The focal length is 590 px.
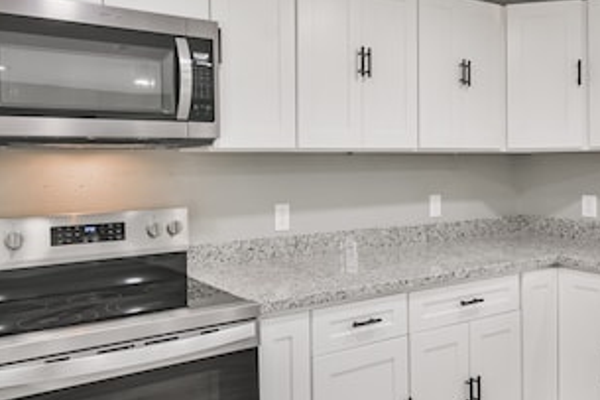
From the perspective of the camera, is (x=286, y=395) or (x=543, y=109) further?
(x=543, y=109)

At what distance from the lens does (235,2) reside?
2.16 m

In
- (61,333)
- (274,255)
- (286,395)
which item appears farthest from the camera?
(274,255)

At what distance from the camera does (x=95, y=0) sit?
1860 mm

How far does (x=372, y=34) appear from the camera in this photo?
8.43 ft

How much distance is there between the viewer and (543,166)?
3541 mm

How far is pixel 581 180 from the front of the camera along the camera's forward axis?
3369mm

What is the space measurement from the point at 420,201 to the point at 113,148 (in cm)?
174

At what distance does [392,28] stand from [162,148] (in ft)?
3.92

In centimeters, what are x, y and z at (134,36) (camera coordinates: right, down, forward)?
(-54, -54, 188)

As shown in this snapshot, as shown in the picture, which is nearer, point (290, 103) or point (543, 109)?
point (290, 103)

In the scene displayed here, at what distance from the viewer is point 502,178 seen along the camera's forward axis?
11.8ft

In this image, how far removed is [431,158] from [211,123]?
161 cm

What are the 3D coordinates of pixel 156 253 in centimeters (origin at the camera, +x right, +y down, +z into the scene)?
(-56, 20, 229)

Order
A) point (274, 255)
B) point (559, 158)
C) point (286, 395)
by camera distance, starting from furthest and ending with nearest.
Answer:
point (559, 158)
point (274, 255)
point (286, 395)

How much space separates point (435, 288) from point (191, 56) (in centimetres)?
132

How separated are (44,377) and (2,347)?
13 cm

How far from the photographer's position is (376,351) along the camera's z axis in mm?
2240

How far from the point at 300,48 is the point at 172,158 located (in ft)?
2.24

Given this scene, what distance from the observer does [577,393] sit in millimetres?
2828

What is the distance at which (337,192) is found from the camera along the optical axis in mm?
2900

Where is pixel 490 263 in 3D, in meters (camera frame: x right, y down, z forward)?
(0.82, 0.27, 2.62)

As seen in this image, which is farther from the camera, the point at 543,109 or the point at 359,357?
the point at 543,109
